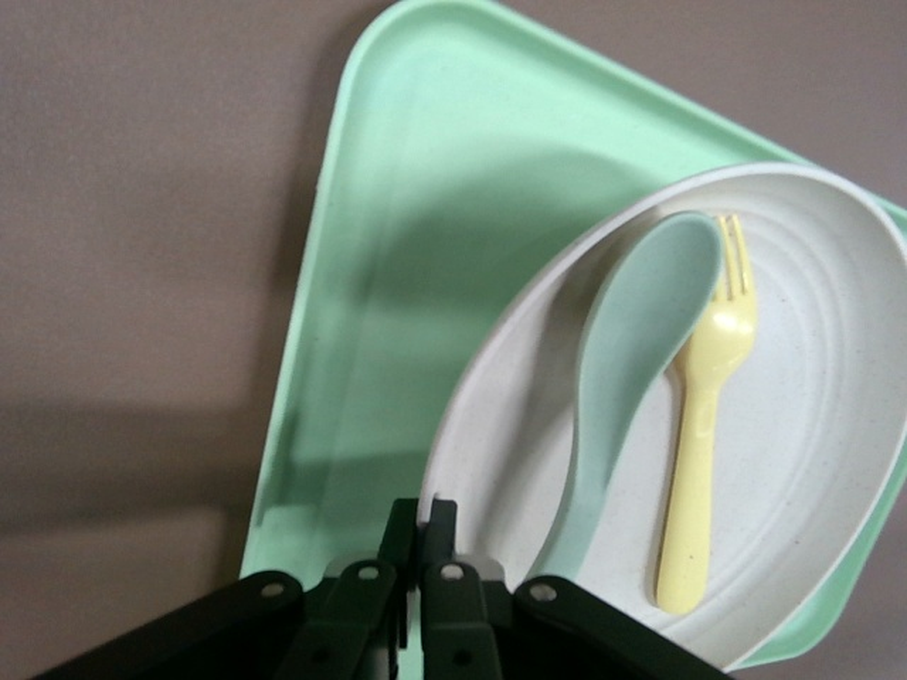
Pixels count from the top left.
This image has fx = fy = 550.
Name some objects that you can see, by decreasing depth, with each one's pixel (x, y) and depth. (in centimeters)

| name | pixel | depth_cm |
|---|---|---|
| yellow fork | [723, 337] | 17.0 |
| green tray | [469, 142] | 16.6 |
| green spoon | [656, 292] | 14.6 |

